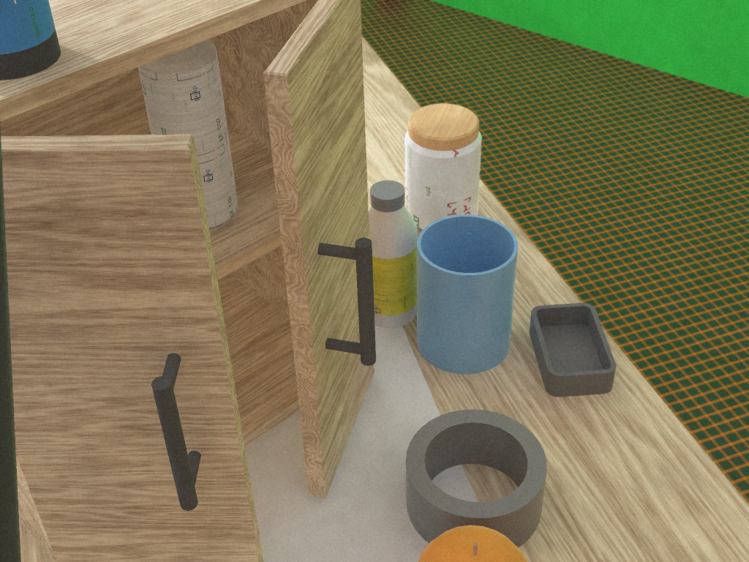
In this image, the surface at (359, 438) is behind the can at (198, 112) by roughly 0.15 metres.
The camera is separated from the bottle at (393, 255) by 0.87 metres.
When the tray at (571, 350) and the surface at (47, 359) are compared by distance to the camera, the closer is the surface at (47, 359).
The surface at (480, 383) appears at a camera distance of 0.86 metres.
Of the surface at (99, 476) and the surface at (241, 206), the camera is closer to the surface at (99, 476).
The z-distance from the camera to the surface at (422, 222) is 1.03 metres.
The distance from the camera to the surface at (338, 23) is 0.61 metres.
